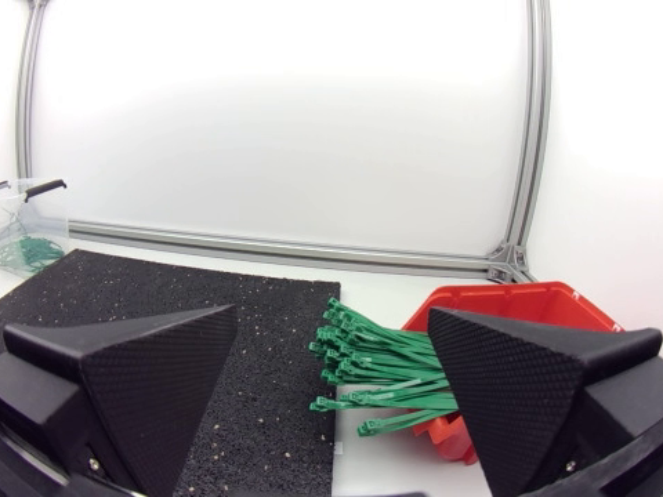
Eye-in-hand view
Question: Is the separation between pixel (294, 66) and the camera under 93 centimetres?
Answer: yes

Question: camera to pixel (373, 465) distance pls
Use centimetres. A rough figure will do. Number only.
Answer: 23

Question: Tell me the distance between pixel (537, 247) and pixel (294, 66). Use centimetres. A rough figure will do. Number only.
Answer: 60

